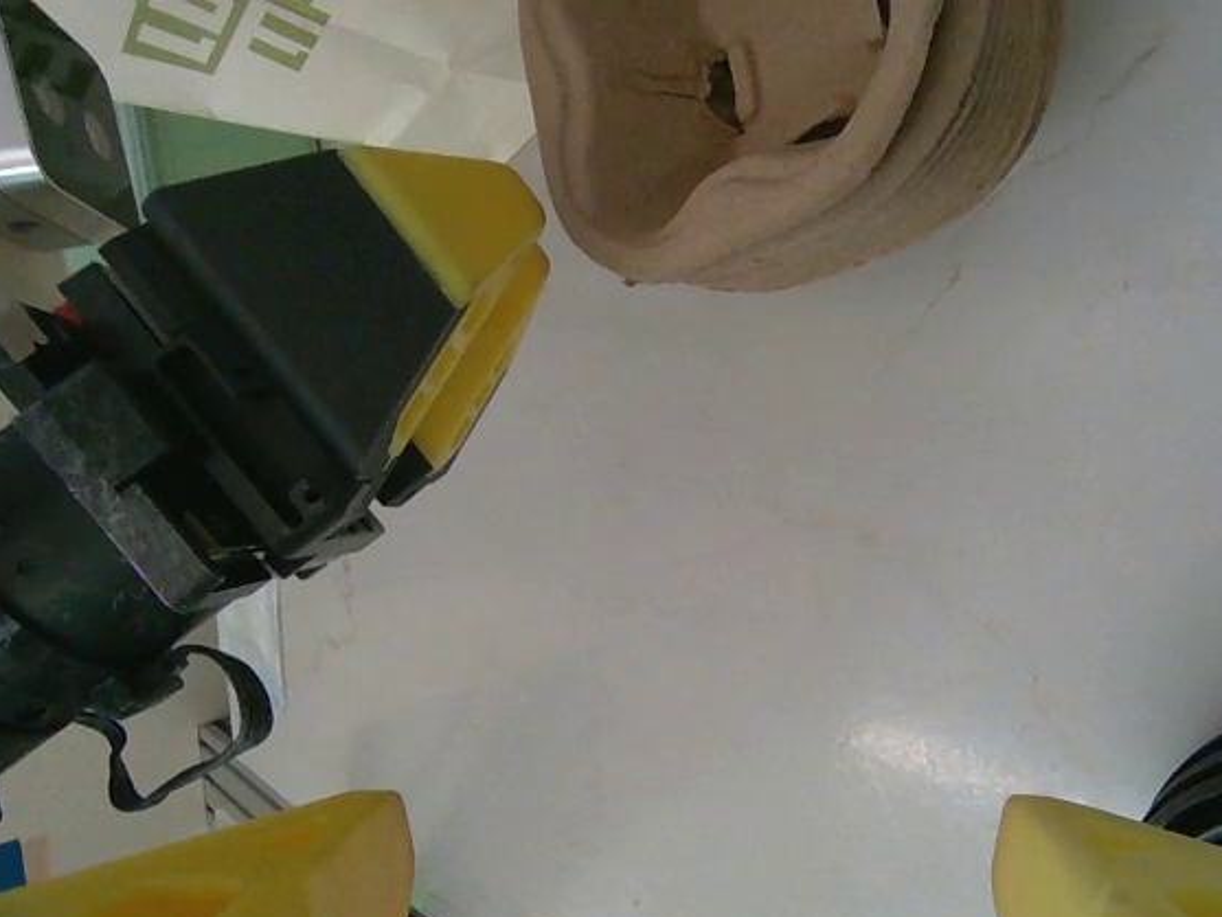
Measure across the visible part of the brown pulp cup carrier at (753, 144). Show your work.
Real size ≈ 10.8 cm
Endpoints: (540, 144), (1025, 144)
Size in pixels = 1025 - 540 = 485 px
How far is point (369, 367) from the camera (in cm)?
15.3
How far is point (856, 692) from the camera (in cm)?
27.3
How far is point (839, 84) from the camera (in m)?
0.19
